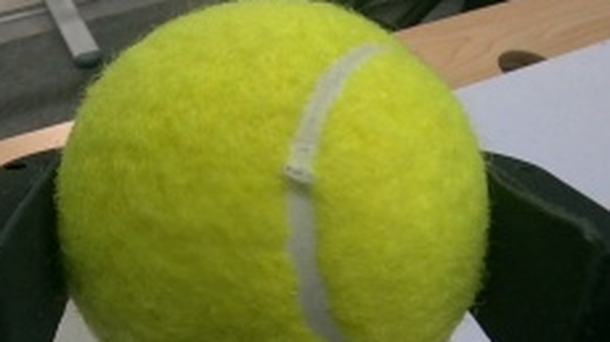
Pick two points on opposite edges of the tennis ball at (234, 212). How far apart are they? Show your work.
Real span ≈ 6.6 cm
Edges: (59, 212), (486, 212)
Span in pixels = 486 - 59 = 427 px
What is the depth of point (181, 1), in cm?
173.2
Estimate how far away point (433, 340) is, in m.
0.086
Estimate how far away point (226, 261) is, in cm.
7.6
